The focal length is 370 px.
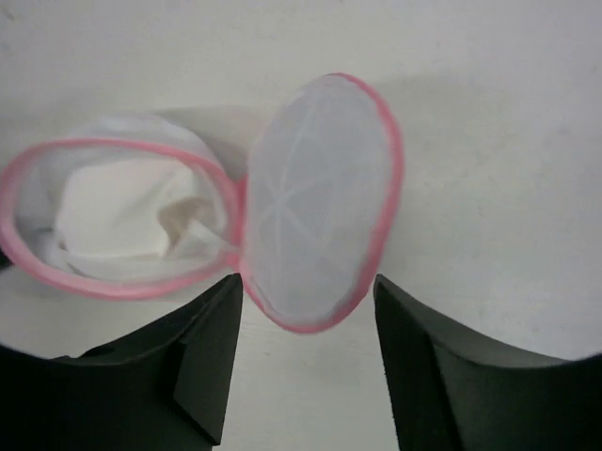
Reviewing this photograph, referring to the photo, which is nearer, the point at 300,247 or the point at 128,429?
the point at 128,429

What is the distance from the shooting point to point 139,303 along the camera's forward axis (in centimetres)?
36.8

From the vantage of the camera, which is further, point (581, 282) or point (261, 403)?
point (261, 403)

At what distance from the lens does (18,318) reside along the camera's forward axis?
0.408 metres

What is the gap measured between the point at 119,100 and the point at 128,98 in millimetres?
10

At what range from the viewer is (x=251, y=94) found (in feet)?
1.118

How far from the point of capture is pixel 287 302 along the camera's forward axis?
293mm

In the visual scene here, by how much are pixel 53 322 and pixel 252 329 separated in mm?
233

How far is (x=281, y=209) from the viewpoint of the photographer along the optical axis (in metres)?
0.290

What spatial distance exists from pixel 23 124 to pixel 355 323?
16.66 inches

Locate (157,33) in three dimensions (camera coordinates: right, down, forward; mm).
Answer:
(-152, -200, 369)

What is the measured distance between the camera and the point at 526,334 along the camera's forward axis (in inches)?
10.98

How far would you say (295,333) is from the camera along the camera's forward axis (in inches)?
12.82

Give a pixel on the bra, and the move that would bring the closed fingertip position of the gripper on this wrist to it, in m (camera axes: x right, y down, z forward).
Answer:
[118, 211], offset (-0.137, -0.032, 0.118)

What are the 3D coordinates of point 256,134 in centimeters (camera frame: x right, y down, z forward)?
(-4.8, -8.9, 33.9)

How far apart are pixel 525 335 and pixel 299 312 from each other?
6.83 inches

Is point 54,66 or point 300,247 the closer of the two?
point 300,247

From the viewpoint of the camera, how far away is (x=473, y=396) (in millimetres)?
63
